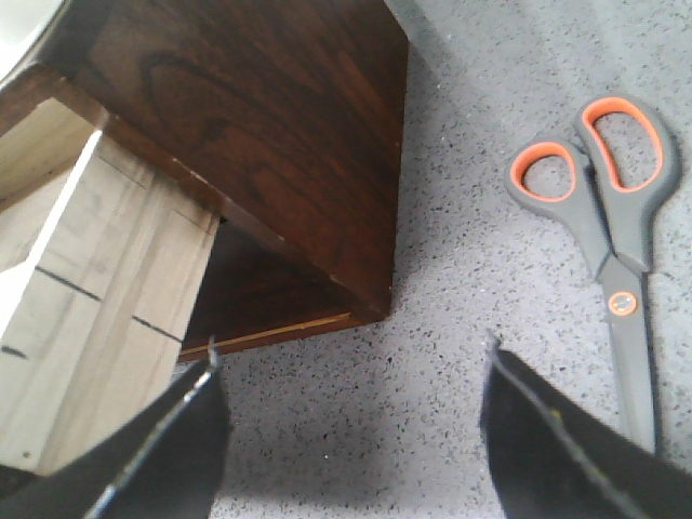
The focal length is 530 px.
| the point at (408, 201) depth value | 34.0 centimetres |
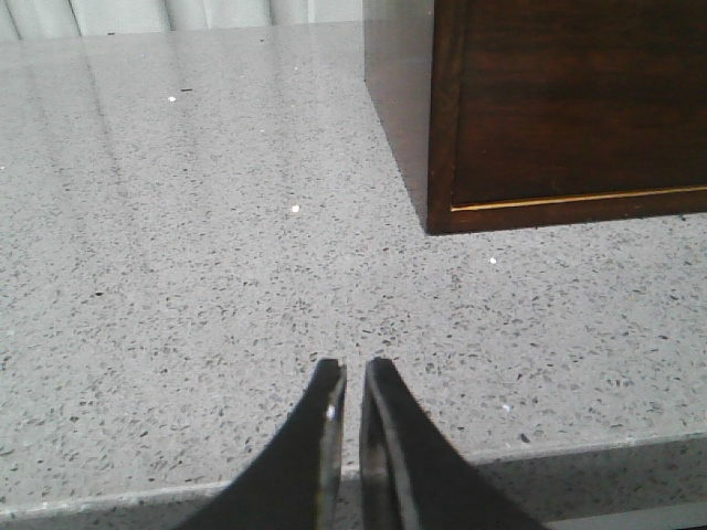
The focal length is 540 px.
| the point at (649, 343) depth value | 19.4 centimetres |
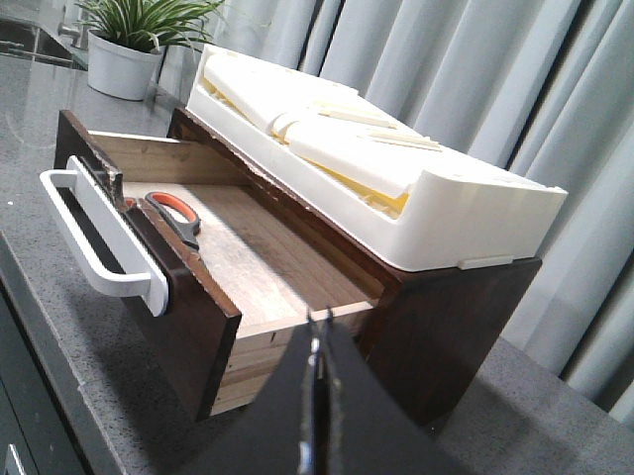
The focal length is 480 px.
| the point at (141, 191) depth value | 50.2 centimetres |
